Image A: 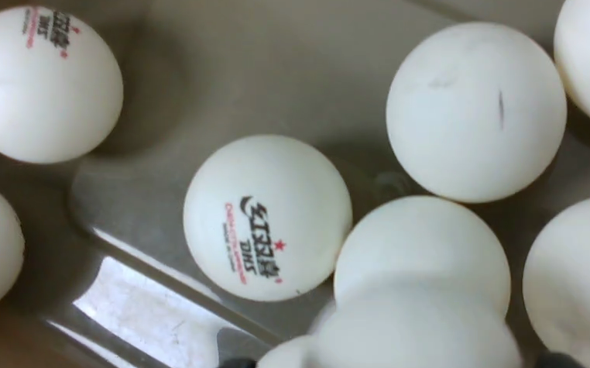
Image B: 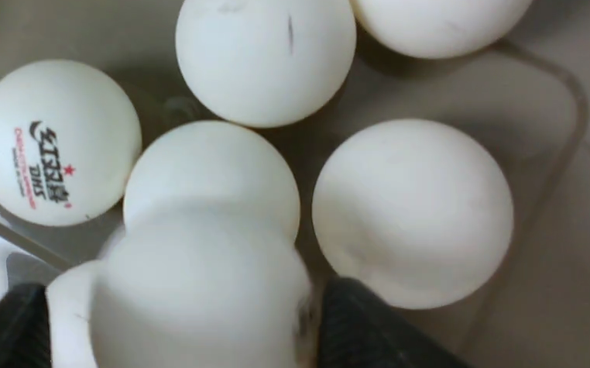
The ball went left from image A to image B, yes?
Yes
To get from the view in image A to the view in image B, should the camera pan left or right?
Right
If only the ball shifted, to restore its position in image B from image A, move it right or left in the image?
Left
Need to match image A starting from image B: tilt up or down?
Up
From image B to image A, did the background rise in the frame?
No
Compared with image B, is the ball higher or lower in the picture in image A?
Lower
